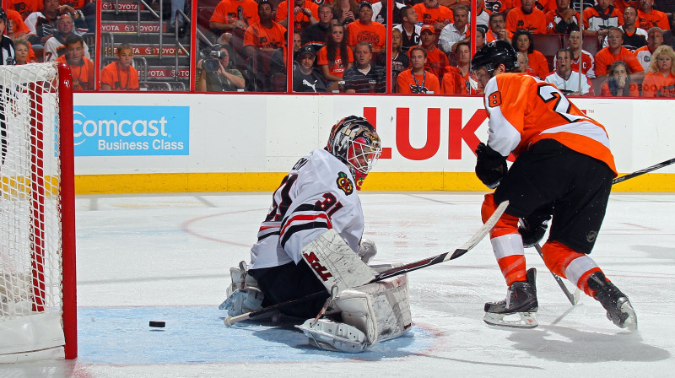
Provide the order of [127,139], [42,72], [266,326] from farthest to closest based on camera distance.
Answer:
[127,139]
[266,326]
[42,72]

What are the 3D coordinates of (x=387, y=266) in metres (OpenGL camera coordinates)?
(0.19, -0.29, -5.93)

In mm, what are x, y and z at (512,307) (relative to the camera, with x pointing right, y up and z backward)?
(604, -409, -5492)

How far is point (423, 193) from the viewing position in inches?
653

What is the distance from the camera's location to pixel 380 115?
17.0m

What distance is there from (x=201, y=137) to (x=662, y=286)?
9065mm

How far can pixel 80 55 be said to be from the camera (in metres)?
15.4

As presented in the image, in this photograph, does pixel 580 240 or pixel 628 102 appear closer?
pixel 580 240

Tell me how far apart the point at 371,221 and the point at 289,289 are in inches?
260

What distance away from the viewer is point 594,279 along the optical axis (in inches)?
217

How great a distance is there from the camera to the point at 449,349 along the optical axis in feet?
16.7

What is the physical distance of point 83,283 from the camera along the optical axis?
731 cm

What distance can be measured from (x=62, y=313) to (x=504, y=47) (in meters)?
2.26

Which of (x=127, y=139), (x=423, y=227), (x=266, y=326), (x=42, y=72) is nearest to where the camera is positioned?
(x=42, y=72)

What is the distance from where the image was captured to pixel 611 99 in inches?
690

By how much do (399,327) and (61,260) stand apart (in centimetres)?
123

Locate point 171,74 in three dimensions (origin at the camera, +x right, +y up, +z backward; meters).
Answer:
(-1.66, 1.15, -15.97)

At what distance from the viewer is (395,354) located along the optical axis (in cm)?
491

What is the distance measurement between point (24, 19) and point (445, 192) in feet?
15.6

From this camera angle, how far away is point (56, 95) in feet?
15.3

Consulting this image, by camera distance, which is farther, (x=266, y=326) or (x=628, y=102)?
(x=628, y=102)

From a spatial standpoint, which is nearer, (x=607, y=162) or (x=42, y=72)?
(x=42, y=72)

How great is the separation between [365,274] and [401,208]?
8.79m
